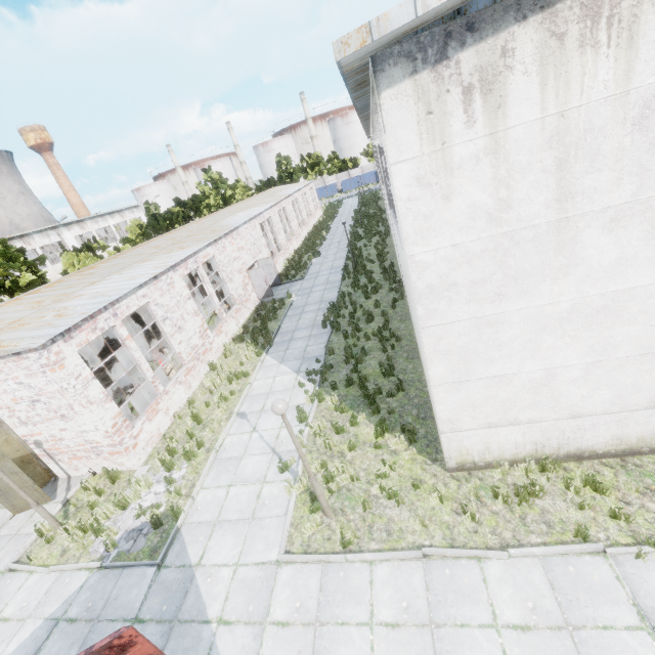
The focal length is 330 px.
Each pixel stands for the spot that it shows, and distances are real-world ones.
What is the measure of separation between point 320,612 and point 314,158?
82671mm

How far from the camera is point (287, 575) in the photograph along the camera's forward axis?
6.69 meters

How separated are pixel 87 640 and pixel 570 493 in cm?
1023

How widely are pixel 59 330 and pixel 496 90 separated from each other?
451 inches

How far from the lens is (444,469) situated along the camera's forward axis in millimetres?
7730

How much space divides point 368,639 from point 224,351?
13.7m

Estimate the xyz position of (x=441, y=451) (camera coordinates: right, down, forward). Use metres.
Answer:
(2.84, 3.10, 8.16)

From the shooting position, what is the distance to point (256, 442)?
1039 cm

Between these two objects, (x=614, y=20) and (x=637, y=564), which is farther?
(x=637, y=564)

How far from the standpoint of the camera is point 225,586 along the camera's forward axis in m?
6.84

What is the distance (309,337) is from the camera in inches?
619

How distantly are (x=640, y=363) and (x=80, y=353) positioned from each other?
26.3 metres

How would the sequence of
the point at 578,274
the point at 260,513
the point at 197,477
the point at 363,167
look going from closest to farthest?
1. the point at 578,274
2. the point at 260,513
3. the point at 197,477
4. the point at 363,167

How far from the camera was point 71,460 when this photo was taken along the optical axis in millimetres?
11125

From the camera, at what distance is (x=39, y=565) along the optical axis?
342 inches

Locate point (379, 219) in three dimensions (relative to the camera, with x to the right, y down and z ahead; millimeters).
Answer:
(5474, -11436, 34688)

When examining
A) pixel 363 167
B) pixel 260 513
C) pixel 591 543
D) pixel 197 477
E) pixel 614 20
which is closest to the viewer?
pixel 614 20

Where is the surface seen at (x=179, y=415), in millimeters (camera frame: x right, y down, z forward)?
(-5793, 3428, 12828)

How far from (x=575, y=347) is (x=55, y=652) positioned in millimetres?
11765

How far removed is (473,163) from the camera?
180 inches

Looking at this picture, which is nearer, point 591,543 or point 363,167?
point 591,543

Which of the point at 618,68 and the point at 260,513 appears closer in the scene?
the point at 618,68

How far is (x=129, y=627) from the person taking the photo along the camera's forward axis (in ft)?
12.2
